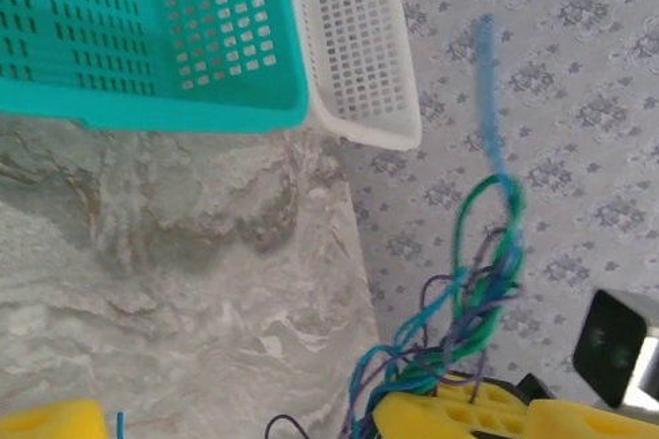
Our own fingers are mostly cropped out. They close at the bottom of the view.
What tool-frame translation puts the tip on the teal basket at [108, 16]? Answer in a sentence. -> In the end effector's own frame, reaching the teal basket at [108, 16] takes a move of 14.3 centimeters to the left, 4.8 centimeters up and 32.6 centimeters forward.
